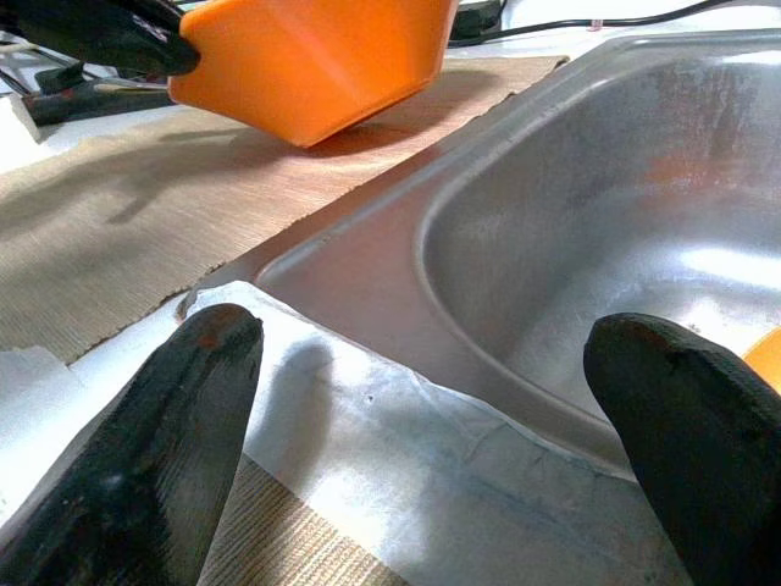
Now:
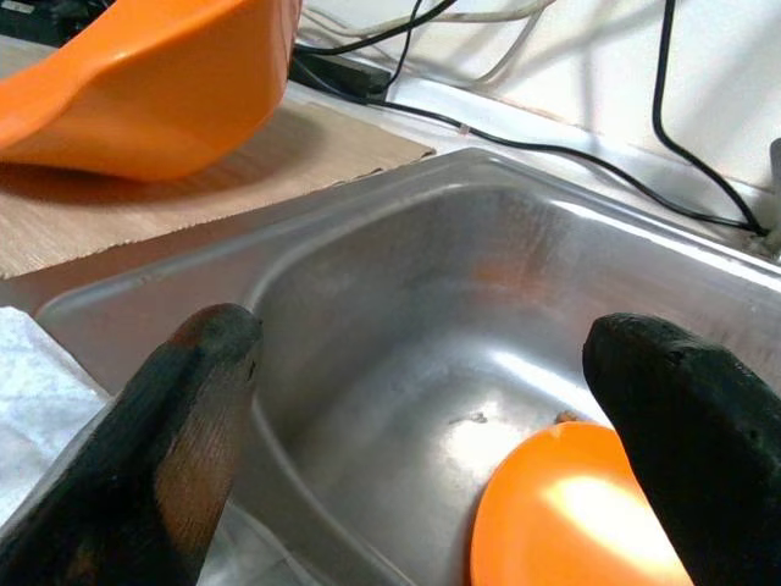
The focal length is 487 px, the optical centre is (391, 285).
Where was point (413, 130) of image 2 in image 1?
[538, 47]
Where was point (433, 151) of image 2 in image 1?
[566, 58]
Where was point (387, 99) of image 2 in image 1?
[503, 28]
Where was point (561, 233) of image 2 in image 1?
[751, 93]
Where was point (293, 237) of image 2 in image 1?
[444, 175]
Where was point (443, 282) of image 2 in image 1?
[612, 193]
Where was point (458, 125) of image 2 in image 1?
[588, 23]
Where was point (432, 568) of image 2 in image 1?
hidden
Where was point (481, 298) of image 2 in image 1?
[662, 199]
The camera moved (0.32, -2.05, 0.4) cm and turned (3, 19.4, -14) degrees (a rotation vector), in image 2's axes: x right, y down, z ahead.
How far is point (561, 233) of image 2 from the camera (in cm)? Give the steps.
Same point in image 1: (751, 93)
Lens distortion: small
Corrected for the turn = (751, 93) rotated by (-3, -19.4, 14) degrees = (563, 209)
Parallax in y = 209 − 233 = -24 px
Pixels from centre = 209 − 285 = -76 px
Depth = (focal length × move down − pixels from centre × move ahead) / parallax = (487 × (-2.05) − (-76) × 0.4) / (-24) = (-998.35 − (-30.4)) / (-24) = -967.95 / (-24) = 40.3 cm
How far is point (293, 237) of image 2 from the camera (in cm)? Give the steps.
Same point in image 1: (444, 175)
Lens distortion: small
Corrected for the turn = (444, 175) rotated by (-3, -19.4, 14) degrees = (301, 196)
Parallax in y = 196 − 237 = -41 px
Pixels from centre = 196 − 285 = -89 px
Depth = (focal length × move down − pixels from centre × move ahead) / parallax = (487 × (-2.05) − (-89) × 0.4) / (-41) = (-998.35 − (-35.6)) / (-41) = -962.75 / (-41) = 23.5 cm
